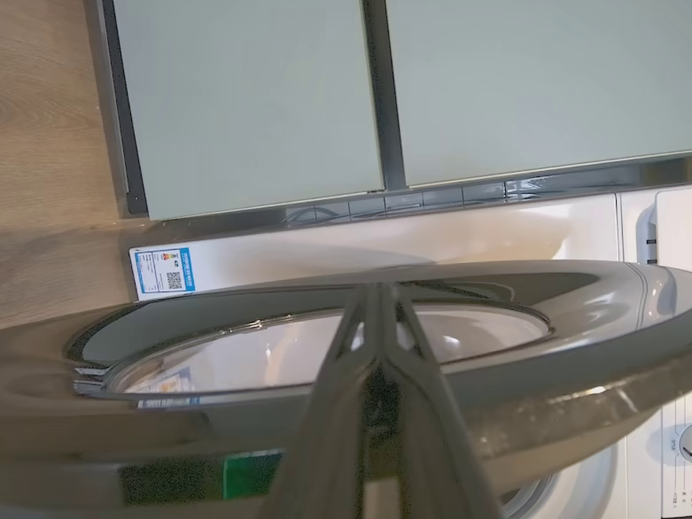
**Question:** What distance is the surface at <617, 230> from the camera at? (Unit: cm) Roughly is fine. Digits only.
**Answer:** 43

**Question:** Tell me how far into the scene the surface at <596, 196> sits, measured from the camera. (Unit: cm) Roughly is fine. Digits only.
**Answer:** 43

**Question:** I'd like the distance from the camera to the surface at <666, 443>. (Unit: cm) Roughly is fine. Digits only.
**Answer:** 45

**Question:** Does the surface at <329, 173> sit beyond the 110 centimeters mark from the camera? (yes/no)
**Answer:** No

